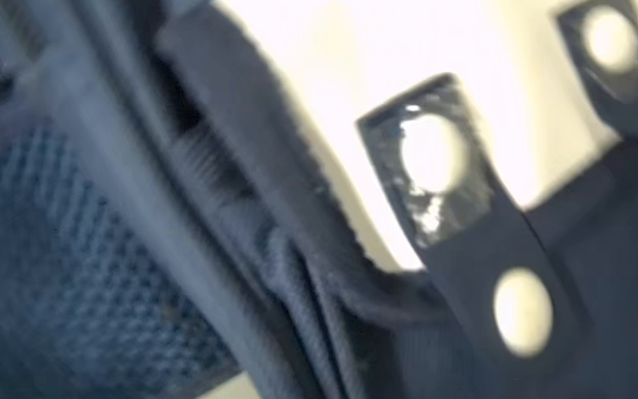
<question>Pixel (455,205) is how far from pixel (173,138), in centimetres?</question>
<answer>5.7 centimetres</answer>
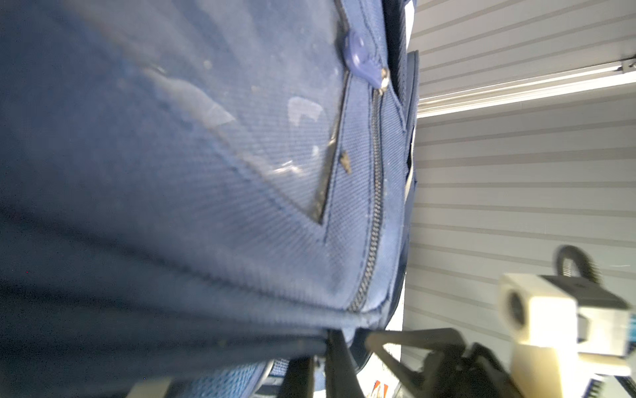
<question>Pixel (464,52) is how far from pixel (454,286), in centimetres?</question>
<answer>53.0 centimetres</answer>
